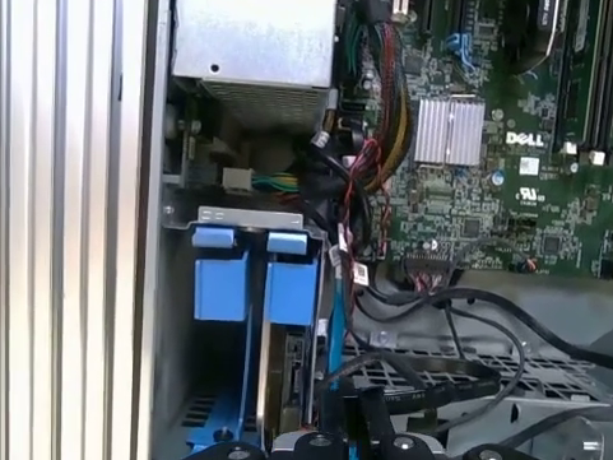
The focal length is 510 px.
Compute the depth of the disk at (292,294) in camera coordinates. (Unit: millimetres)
Maybe 215 mm.

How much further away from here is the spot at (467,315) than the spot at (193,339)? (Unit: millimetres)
52 mm farther.

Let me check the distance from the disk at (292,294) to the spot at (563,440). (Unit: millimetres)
They're about 160 mm apart.

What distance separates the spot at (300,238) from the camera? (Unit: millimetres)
The depth is 211 mm.

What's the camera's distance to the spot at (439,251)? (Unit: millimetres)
Roughly 353 mm from the viewpoint.

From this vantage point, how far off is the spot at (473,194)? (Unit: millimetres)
I'd say 351 mm.

